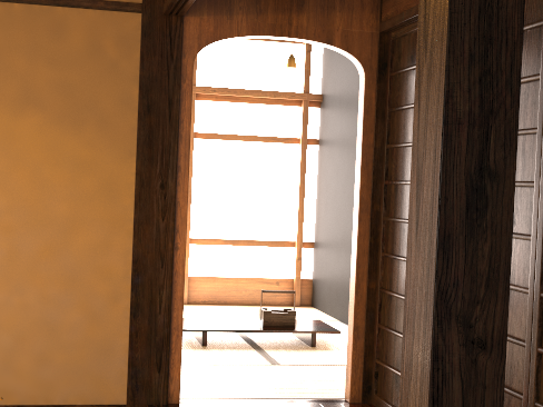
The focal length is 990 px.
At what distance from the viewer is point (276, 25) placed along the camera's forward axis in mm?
5171

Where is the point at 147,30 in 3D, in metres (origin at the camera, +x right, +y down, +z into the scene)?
(-0.63, -0.88, 5.03)

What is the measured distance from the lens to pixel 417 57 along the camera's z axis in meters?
1.35

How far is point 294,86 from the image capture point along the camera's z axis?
14.4 m

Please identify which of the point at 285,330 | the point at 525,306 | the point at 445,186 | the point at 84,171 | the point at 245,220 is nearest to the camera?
the point at 445,186

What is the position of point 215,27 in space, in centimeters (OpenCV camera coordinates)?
(-29, -91, 511)

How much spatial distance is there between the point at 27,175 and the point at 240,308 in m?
4.54

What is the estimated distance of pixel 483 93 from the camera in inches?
49.7

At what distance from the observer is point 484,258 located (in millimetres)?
1270

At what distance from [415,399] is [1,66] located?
13.1 feet

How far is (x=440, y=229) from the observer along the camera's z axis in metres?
1.26

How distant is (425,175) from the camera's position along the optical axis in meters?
1.30

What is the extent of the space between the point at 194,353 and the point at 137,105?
2246 millimetres

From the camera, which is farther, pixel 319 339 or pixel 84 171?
pixel 319 339

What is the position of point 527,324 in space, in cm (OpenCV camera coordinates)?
(91, 43, 349)

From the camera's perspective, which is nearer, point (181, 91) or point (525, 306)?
point (525, 306)

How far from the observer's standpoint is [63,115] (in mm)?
4959

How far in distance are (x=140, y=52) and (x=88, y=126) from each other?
46 cm

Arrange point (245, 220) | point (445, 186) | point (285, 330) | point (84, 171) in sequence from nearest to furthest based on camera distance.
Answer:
point (445, 186) < point (84, 171) < point (285, 330) < point (245, 220)

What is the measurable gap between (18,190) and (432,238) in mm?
3938

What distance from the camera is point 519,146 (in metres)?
3.67

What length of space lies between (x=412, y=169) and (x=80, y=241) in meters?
3.83

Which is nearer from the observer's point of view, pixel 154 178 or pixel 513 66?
pixel 513 66
